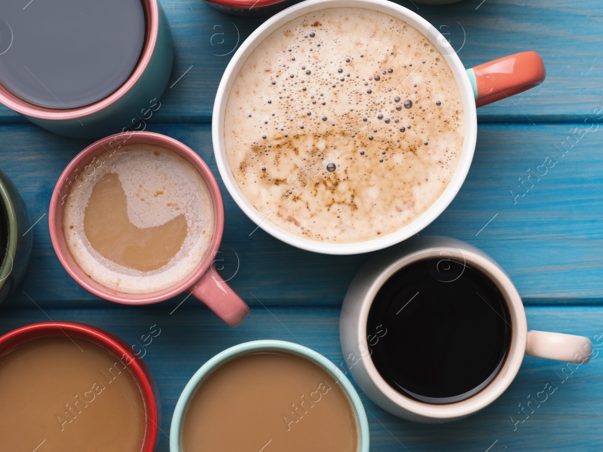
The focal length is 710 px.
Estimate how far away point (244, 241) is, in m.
0.342
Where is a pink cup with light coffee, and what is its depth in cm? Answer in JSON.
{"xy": [141, 224], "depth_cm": 32.0}
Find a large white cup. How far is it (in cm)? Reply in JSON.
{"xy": [470, 94], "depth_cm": 29.5}
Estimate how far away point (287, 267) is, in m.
0.344
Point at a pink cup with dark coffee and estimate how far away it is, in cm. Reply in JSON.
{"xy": [64, 18], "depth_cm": 30.6}
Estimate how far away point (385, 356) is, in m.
0.323
